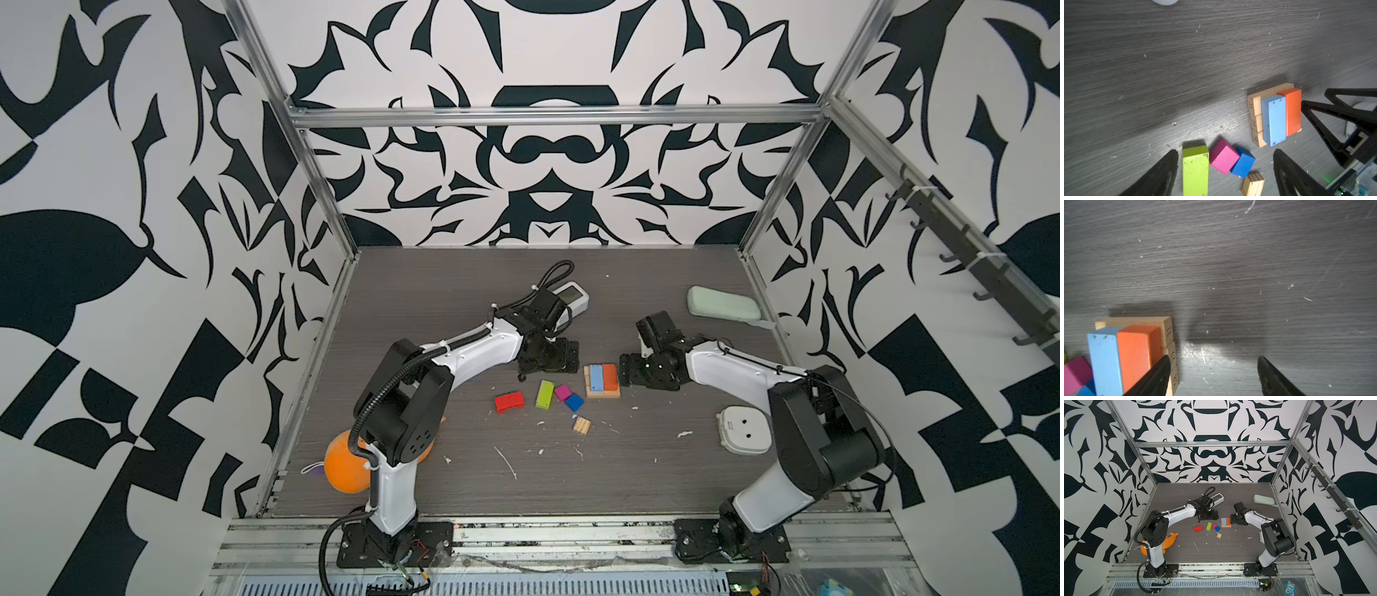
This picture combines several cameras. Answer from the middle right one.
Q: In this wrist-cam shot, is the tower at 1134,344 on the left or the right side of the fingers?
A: For the tower at 1134,344, it's left.
